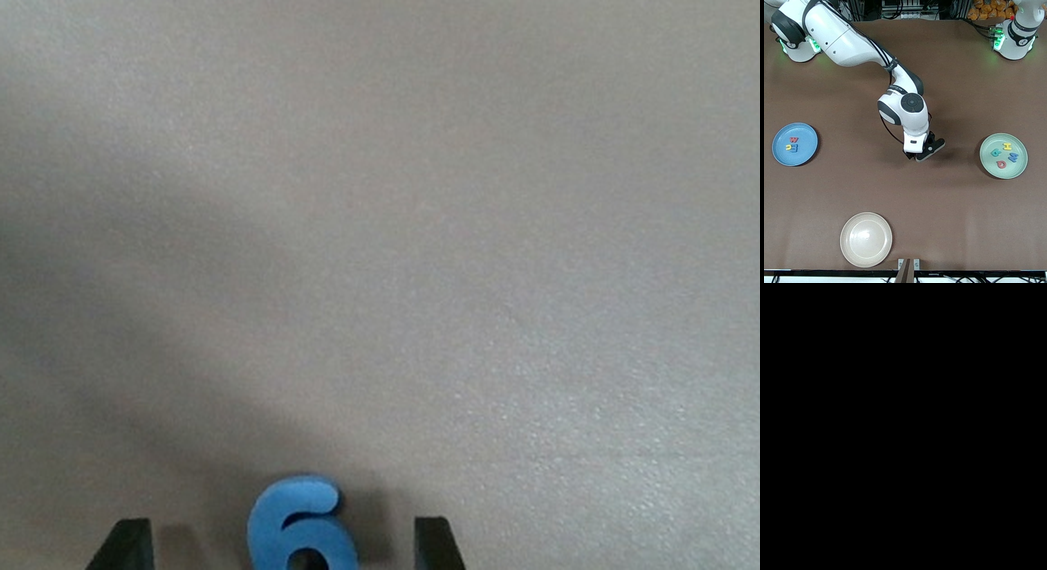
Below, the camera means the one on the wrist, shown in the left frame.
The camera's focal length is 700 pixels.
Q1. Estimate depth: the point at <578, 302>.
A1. 0.178 m

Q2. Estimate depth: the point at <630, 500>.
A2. 0.176 m

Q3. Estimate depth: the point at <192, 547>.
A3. 0.167 m

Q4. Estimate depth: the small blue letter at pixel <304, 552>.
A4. 0.166 m

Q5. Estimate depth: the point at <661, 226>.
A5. 0.181 m

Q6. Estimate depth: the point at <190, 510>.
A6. 0.168 m

